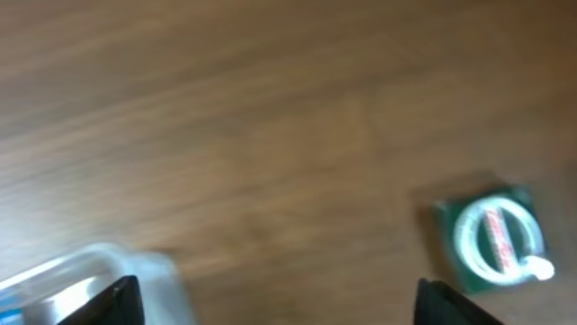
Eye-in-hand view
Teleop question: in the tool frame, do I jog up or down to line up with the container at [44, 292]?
down
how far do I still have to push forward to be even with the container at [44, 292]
about 18.8 centimeters
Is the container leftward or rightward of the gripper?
left
